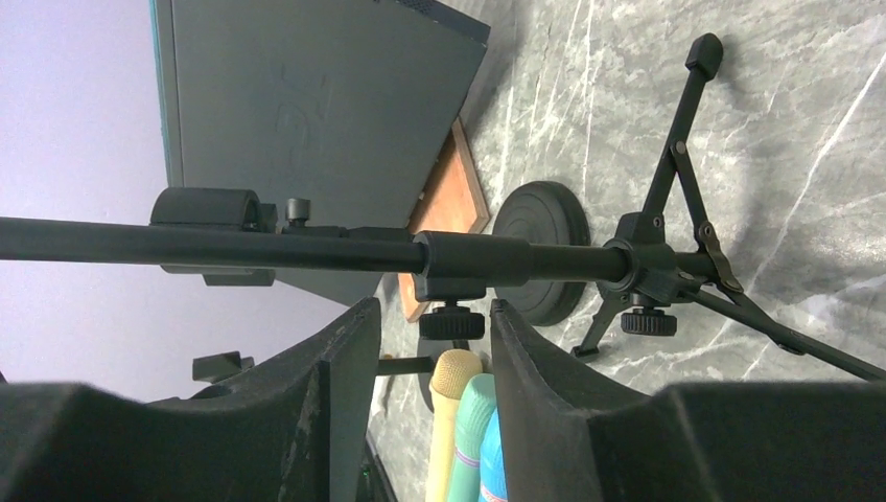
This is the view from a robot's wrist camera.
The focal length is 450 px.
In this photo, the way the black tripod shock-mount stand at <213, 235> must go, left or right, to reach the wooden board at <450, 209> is right.
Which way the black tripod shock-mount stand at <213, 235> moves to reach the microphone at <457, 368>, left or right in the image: right.
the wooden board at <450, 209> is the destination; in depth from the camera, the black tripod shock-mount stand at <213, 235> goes farther
